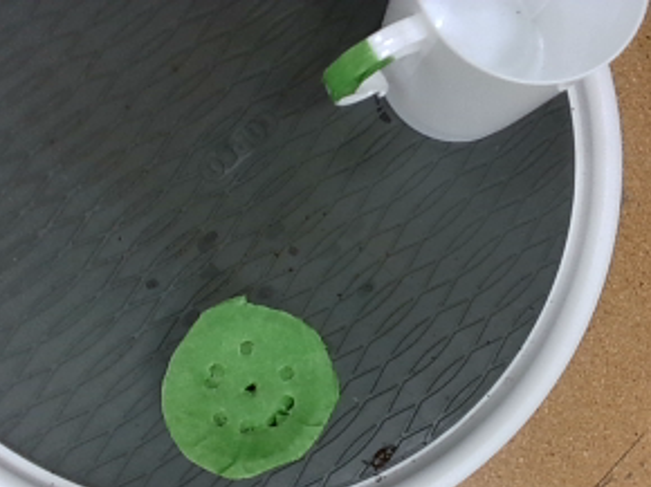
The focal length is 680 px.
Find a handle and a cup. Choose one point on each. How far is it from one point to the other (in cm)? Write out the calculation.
Handle: at (353, 79), depth ≈ 20.2 cm
Cup: at (463, 68), depth ≈ 19.9 cm
Difference across the image ≈ 3.2 cm
Depth difference = 20.2 - 19.9 = 0.3 cm
Distance = √(difference across the image² + depth difference²) = √(3.2² + 0.3²) = 3.2 cm
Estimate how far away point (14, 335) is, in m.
0.240
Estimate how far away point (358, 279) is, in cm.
26.4
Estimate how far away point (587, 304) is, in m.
0.268
